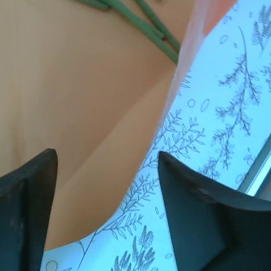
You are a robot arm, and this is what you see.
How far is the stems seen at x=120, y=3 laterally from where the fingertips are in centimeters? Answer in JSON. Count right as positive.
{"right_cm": 0.9}
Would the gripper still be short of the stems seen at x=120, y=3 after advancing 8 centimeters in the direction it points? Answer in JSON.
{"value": true}
